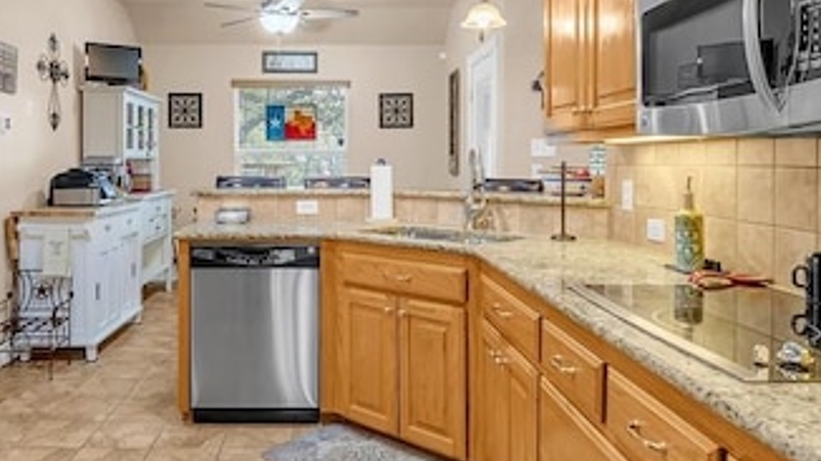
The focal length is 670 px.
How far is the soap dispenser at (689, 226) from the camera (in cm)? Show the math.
Opposite edges: (687, 177), (690, 273)
Real size ≈ 28.5 cm
Size in pixels = √((690 - 687)² + (273 - 177)²) = 96 px
Depth = focal length × real size / size in pixels = 670 × 28.5 / 96 = 198.9 cm
